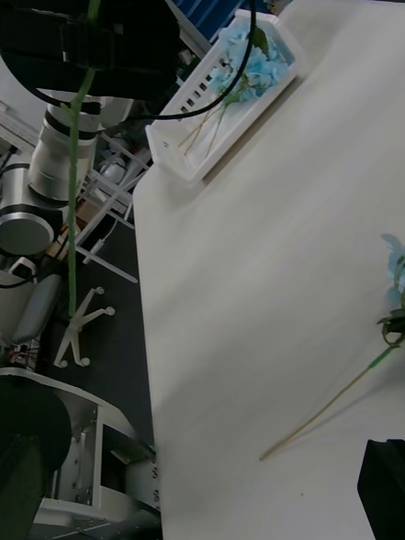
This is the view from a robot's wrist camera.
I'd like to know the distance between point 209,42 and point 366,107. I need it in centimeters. ~271.7 cm
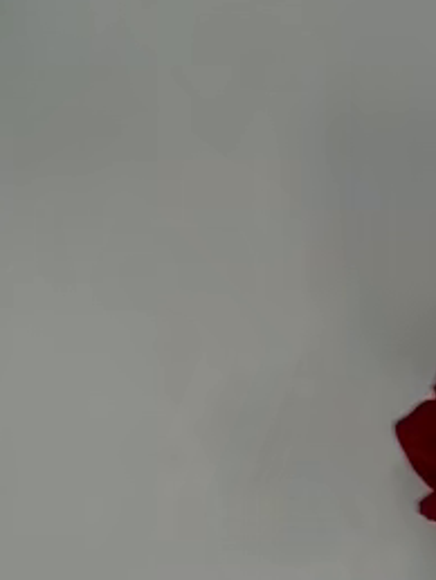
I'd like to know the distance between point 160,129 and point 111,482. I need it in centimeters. ~13.6 cm
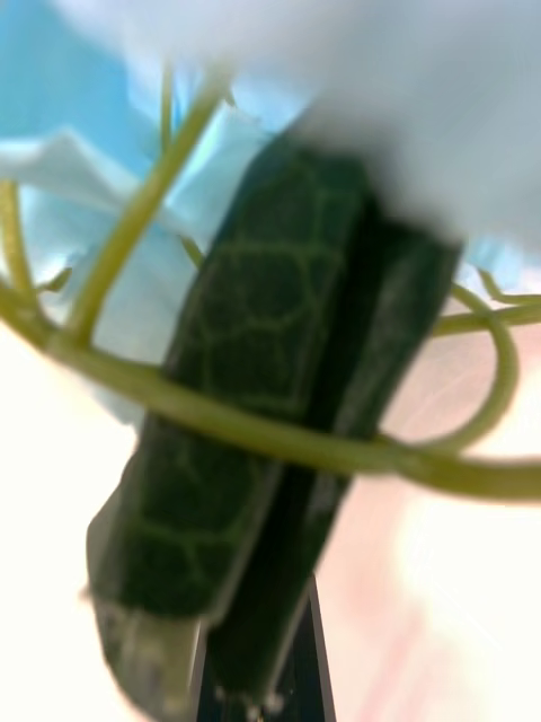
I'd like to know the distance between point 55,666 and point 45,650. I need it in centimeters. ~0.7 cm
